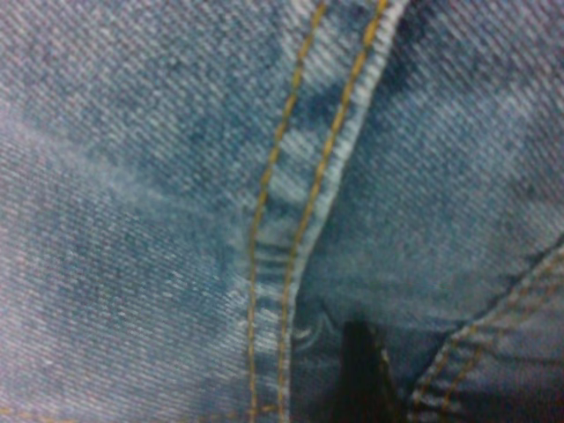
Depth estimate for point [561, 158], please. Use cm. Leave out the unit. 12.3
